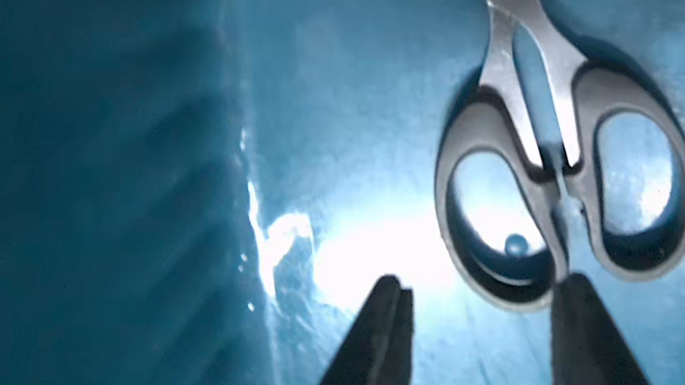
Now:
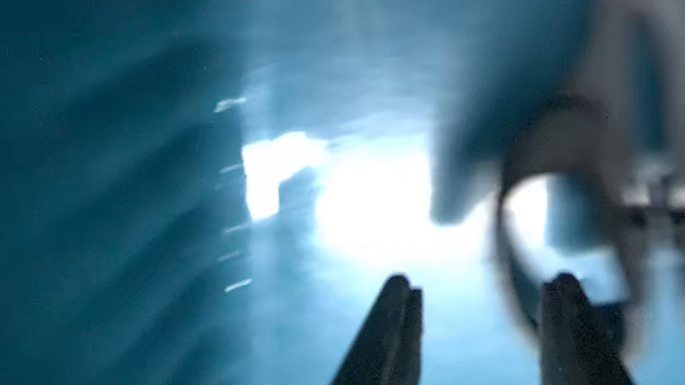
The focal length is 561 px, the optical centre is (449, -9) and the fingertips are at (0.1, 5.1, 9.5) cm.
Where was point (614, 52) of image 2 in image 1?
[503, 58]
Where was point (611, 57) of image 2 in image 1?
[501, 61]
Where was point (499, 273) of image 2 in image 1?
[452, 243]
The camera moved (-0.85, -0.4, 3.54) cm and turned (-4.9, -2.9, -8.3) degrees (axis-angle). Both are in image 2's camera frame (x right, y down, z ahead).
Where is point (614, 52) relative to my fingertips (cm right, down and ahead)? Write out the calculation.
Match in image 1: (503, 58)
Lens distortion: small
With the camera's turn undone = (503, 58) rotated by (4.9, 2.9, 8.3) degrees = (524, 19)
Shift in x = 524 − 614 = -90 px
Pixels from centre = 524 − 449 = 75 px
Depth = (focal length × move right − pixels from centre × move ahead) ÷ shift = (561 × (-0.85) − 75 × 3.54) ÷ (-90) = (-476.85 − 265.5) ÷ (-90) = -742.35 ÷ (-90) = 8.2 cm
Right of the camera = (x − centre x) × depth ÷ focal length = (614 − 449) × 8.2 ÷ 561 = 2.4 cm
Down from the camera = (y − centre y) × depth ÷ focal length = (52 − (-9)) × 8.2 ÷ 561 = 0.9 cm
From the fingertips = (right, down, depth) − fingertips = (2.4, 0.9, 8.2) − (0.1, 5.1, 9.5) = (2.3, -4.2, -1.3) cm
Is that point where the fingertips would close? no
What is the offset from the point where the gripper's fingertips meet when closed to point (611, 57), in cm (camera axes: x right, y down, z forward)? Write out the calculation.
Match in image 1: (501, 61)
Lens distortion: small
With the camera's turn undone = (501, 61) rotated by (4.9, 2.9, 8.3) degrees = (522, 22)
Shift in x = 522 − 611 = -89 px
Pixels from centre = 522 − 449 = 73 px
Depth = (focal length × move right − pixels from centre × move ahead) ÷ shift = (561 × (-0.85) − 73 × 3.54) ÷ (-89) = (-476.85 − 258.42) ÷ (-89) = -735.27 ÷ (-89) = 8.3 cm
Right of the camera = (x − centre x) × depth ÷ focal length = (611 − 449) × 8.3 ÷ 561 = 2.4 cm
Down from the camera = (y − centre y) × depth ÷ focal length = (57 − (-9)) × 8.3 ÷ 561 = 1.0 cm
From the fingertips = (right, down, depth) − fingertips = (2.4, 1.0, 8.3) − (0.1, 5.1, 9.5) = (2.3, -4.1, -1.2) cm
Is that point where the fingertips would close? no
